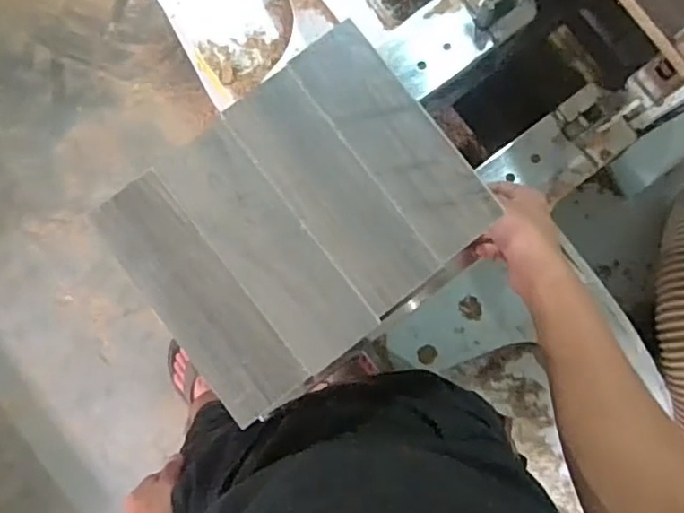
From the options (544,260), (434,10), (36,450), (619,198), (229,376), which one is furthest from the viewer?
(36,450)

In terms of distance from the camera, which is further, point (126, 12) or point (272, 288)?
point (126, 12)

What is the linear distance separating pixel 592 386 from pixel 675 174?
473mm

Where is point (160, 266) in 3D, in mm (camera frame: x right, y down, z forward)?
(-137, 8, 469)

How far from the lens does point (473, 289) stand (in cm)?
81.7

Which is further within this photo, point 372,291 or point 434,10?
point 434,10

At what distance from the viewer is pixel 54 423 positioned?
1.404m

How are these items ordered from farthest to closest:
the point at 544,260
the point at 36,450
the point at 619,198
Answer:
the point at 36,450 > the point at 619,198 > the point at 544,260

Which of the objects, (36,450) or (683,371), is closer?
(683,371)

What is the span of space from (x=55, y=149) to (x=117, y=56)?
0.854 ft

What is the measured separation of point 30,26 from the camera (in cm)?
141.7

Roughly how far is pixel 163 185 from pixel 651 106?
477 mm

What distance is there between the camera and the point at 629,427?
0.423 metres

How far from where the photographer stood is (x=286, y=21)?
89.4cm

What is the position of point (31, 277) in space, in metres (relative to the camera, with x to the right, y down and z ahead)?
(-0.707, 0.048, 1.410)

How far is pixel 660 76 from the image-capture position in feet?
2.051

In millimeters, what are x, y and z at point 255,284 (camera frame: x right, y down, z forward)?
(-66, 22, 473)

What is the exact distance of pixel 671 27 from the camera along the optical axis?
61.4 cm

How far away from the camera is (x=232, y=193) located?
47.9cm

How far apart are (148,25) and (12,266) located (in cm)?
63.8

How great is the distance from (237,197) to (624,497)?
34.0cm

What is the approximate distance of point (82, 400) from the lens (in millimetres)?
1412

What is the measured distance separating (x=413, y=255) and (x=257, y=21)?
0.566m
